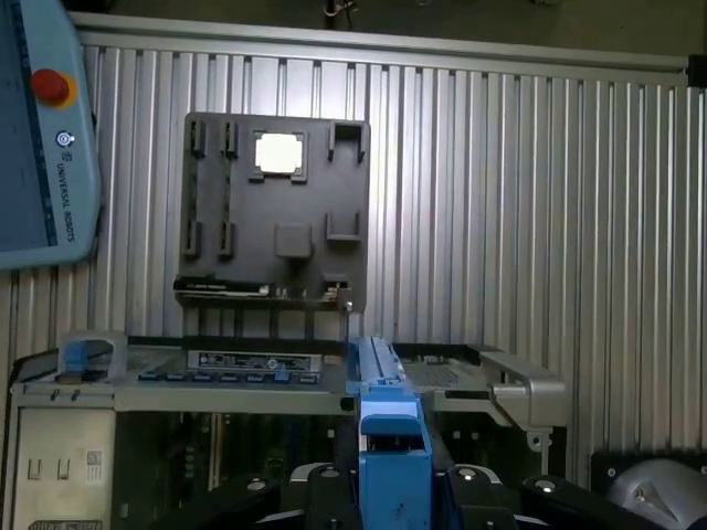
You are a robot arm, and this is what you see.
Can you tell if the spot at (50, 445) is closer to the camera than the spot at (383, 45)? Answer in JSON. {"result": true}
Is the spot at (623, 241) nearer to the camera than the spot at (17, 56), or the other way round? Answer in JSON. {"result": "spot at (17, 56)"}
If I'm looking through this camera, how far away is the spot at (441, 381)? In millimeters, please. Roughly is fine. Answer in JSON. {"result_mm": 370}
